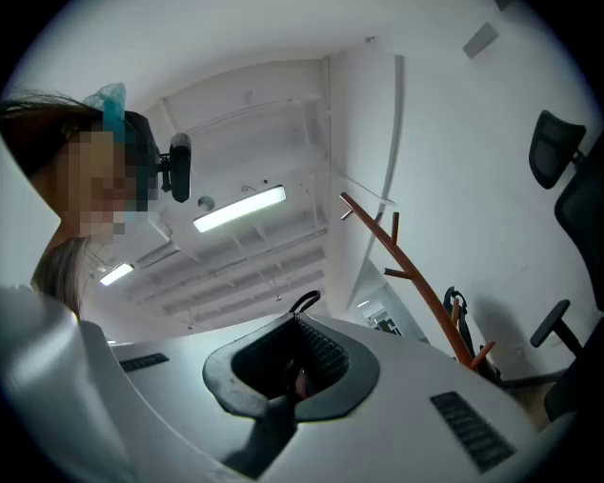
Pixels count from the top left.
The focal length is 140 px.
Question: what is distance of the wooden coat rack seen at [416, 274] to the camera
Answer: 29 cm.

